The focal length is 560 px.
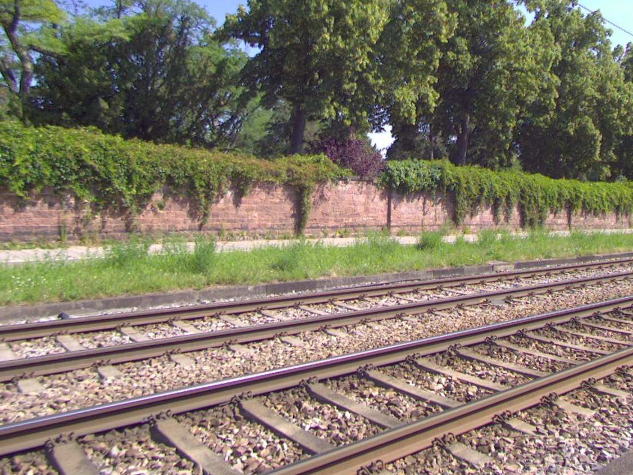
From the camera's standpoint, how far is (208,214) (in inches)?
642

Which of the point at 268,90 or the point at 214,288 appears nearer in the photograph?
the point at 214,288

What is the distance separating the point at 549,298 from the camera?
904 centimetres

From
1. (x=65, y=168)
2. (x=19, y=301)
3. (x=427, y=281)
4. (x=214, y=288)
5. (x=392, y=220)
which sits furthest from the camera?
(x=392, y=220)

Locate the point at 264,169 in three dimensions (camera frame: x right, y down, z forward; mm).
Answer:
(-1587, -2023, 17211)

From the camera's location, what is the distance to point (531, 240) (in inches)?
565

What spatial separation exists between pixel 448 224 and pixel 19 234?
1596 cm

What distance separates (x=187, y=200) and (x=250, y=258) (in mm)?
6168

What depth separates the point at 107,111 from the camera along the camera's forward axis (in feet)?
85.7

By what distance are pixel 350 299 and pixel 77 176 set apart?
8.24 meters

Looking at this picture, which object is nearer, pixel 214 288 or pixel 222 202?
pixel 214 288

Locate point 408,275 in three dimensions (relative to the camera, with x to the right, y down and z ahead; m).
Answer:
(1.84, 0.73, 10.99)

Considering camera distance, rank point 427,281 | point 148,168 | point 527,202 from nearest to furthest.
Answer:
point 427,281, point 148,168, point 527,202

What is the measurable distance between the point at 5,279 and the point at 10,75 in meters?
20.9

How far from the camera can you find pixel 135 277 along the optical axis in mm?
8476

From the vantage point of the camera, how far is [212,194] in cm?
1633

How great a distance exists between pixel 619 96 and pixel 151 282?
115ft

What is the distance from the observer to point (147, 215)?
1516 cm

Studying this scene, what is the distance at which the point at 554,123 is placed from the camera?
34.2m

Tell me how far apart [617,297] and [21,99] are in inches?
982

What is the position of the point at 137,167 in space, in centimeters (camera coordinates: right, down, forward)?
(-457, -174, 1458)

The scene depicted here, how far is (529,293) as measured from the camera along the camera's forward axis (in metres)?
9.53

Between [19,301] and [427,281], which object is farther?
[427,281]
